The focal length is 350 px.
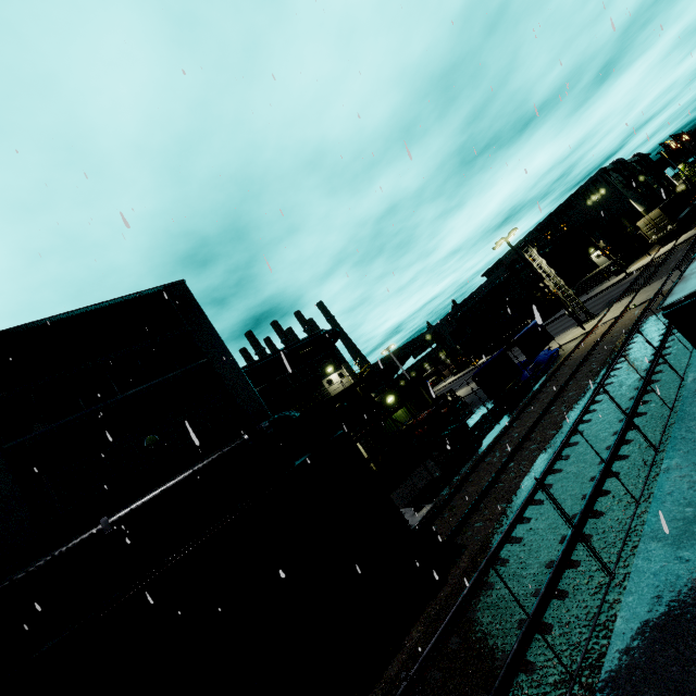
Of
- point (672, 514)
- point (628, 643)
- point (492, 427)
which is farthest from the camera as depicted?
point (492, 427)

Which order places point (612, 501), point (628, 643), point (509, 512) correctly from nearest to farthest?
point (628, 643), point (612, 501), point (509, 512)

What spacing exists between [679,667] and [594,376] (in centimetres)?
1459

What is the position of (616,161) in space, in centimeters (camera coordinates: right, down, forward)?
(5522, -3842, 7169)

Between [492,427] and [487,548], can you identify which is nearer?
[487,548]

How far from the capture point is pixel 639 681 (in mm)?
4828

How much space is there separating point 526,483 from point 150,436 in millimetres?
13468

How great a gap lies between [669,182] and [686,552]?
10767cm

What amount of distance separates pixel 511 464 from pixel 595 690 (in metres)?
9.03

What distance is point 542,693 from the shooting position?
199 inches

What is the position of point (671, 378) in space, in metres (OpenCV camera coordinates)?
(10.84, 1.04, 11.66)

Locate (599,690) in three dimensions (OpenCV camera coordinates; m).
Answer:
(3.65, 4.95, 5.04)

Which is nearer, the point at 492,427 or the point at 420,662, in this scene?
the point at 420,662

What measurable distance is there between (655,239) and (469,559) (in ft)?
166

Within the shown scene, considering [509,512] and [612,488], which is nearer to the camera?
[612,488]

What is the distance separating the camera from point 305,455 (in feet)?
33.6

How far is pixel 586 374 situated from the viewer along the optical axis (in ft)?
58.3

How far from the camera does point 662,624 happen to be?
5309mm

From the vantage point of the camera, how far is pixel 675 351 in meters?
13.2

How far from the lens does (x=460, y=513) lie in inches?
503

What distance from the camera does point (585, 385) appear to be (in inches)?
655

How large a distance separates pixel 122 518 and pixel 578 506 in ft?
41.9

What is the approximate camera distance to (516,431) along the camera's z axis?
16906mm
